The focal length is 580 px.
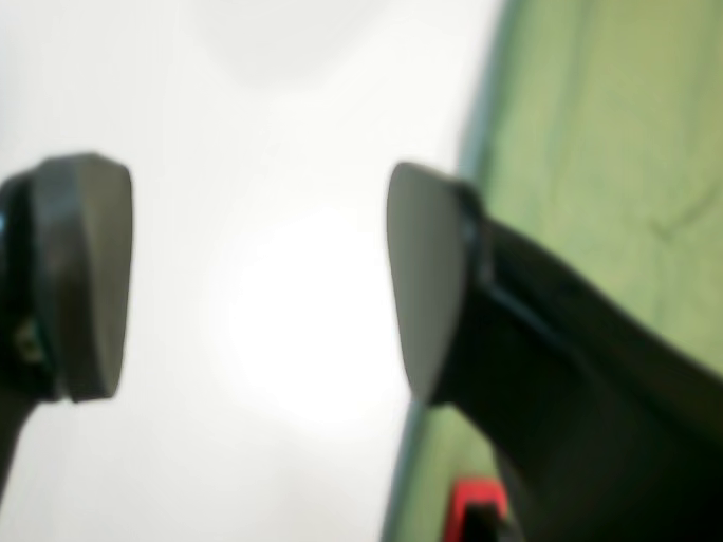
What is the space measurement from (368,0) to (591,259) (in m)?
0.174

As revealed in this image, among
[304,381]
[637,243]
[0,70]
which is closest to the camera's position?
[0,70]

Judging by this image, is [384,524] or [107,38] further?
[384,524]

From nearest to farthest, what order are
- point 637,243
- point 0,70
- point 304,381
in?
1. point 0,70
2. point 304,381
3. point 637,243

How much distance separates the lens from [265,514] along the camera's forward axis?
0.246 m

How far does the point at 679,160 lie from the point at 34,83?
1.094 feet

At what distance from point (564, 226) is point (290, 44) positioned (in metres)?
0.164

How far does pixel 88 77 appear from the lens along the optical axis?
19.5 cm

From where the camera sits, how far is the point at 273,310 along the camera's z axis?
239 mm

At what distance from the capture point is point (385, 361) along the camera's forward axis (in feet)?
0.878

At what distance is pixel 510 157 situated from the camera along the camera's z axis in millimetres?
279

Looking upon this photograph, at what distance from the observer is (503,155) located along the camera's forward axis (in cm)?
27.7

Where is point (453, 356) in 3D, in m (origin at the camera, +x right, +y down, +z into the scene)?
(0.013, 0.013, 0.091)

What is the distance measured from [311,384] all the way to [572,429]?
0.185m

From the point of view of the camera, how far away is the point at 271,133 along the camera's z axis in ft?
0.763

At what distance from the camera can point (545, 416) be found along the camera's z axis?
78 millimetres

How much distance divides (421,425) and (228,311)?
0.352ft

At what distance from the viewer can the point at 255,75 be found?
0.228 m

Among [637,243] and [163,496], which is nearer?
[163,496]

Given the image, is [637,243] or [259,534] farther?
[637,243]

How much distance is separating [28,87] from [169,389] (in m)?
0.124

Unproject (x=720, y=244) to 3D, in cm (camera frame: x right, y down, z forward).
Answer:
(20.4, -1.7, 37.8)

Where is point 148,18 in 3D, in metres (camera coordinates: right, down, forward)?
(-0.080, -0.096, 0.204)
